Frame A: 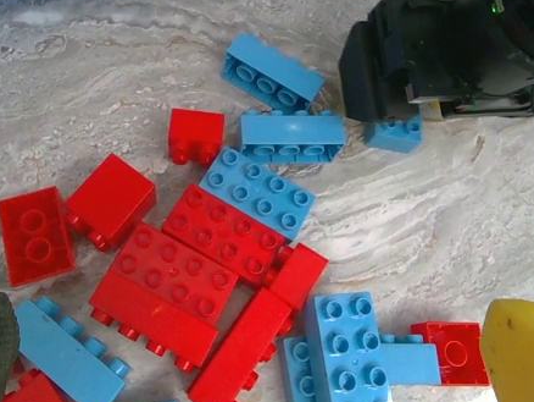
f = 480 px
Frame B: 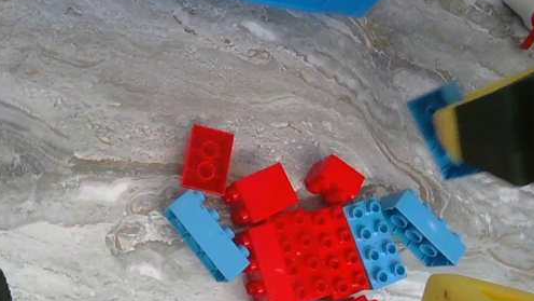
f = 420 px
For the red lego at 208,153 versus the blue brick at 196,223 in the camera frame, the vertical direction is up.
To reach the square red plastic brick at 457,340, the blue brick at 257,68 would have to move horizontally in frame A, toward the right.
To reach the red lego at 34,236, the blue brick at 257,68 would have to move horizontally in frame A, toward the left.
